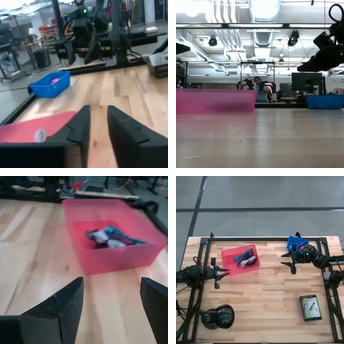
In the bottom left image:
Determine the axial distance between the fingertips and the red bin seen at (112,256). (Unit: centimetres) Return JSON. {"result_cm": 17.1}
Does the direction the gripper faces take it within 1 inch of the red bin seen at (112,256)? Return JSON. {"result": false}
